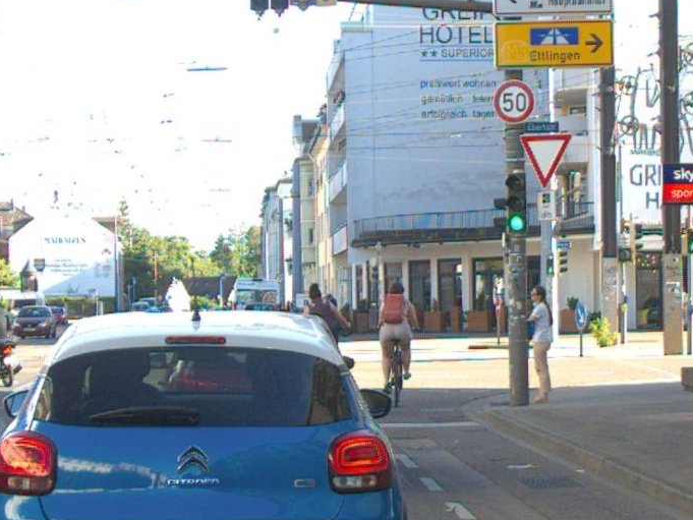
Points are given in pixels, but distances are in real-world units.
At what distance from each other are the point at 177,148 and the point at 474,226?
30.4 metres

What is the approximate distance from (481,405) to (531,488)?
10.1 meters

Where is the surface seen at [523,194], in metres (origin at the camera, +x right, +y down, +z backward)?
(8.03, -2.82, -74.62)

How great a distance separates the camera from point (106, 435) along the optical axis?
6125mm

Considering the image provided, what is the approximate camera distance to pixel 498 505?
13.1 meters

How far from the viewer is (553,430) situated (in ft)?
59.6

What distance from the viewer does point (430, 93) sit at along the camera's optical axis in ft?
244

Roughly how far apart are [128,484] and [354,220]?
6820 cm

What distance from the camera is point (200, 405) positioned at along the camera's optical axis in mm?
6148

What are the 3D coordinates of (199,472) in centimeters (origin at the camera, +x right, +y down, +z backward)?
(-55, 75, -610)

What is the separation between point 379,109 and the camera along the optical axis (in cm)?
7413

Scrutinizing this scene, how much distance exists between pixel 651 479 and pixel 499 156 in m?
61.7

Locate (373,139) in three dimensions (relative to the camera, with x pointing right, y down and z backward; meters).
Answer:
(1.24, -5.15, -74.24)

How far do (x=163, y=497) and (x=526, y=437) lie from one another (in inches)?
526

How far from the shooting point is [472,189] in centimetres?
7442

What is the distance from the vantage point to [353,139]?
244 ft

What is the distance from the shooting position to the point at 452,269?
72.0 meters
